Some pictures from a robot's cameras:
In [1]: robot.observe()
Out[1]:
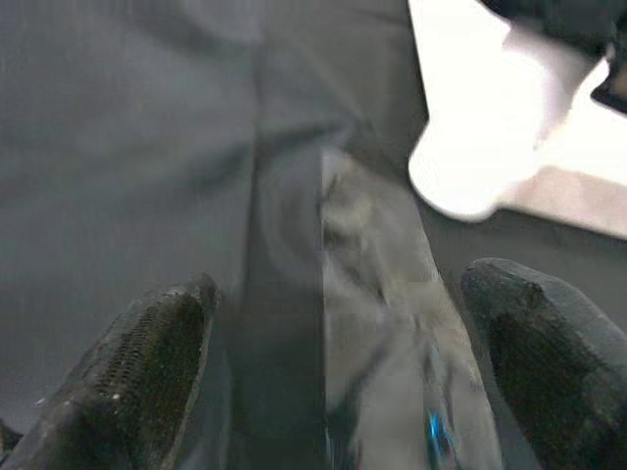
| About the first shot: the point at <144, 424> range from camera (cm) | 6.6 |
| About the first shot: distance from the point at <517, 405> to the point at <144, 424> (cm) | 6.9 |
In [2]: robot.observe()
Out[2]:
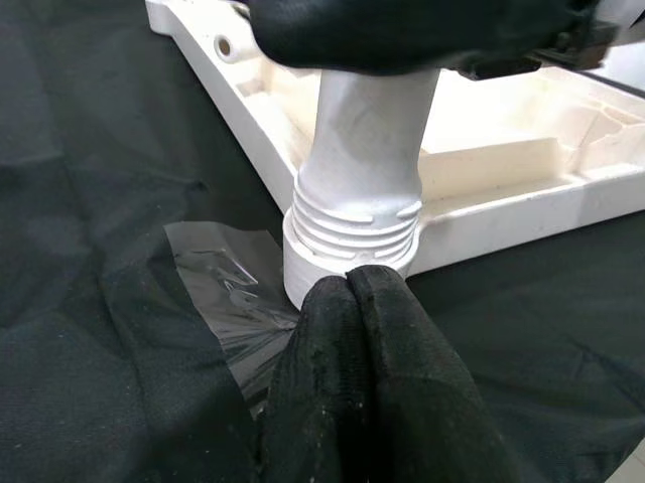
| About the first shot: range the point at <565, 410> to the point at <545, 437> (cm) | 0.8 |
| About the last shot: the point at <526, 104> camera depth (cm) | 36.0 |
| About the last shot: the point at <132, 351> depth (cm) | 17.3 |
